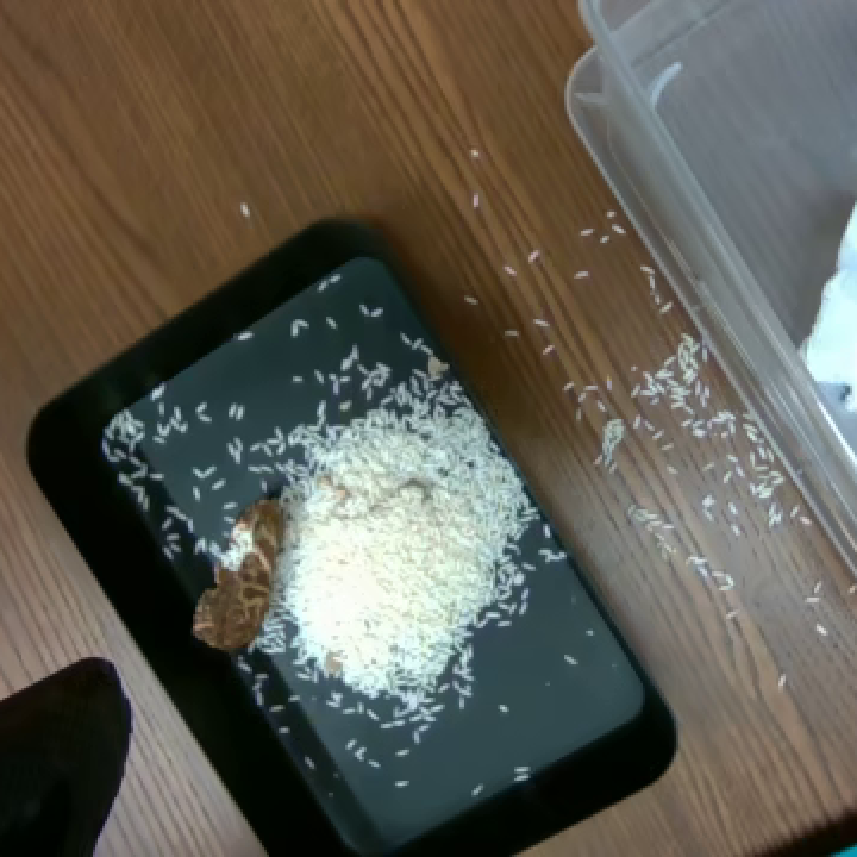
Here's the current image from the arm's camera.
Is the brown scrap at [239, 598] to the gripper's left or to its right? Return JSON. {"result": "left"}
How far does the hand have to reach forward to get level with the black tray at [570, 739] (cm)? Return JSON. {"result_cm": 19.0}
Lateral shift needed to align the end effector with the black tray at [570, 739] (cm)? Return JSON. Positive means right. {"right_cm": 3.2}
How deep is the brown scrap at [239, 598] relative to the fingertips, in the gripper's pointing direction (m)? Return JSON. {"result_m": 0.208}
